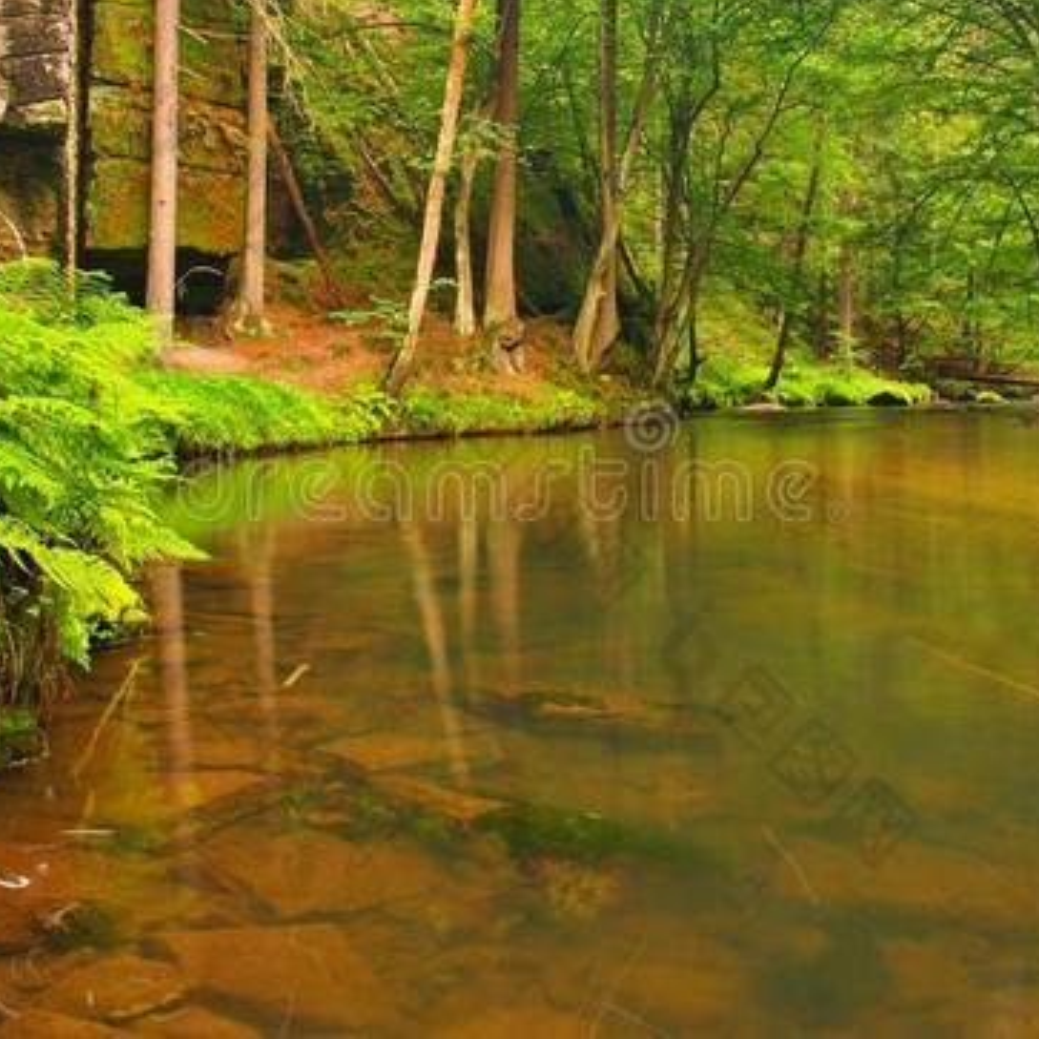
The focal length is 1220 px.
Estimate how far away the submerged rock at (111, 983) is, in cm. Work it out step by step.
Edge pixels: (49, 1000), (185, 977)
Physical size ≈ 30.4 cm
Size in the image = √((185 - 49)² + (1000 - 977)²) = 138 px
Distance = focal length × physical size / size in the image = 1220 × 30.4 / 138 = 268.8 cm
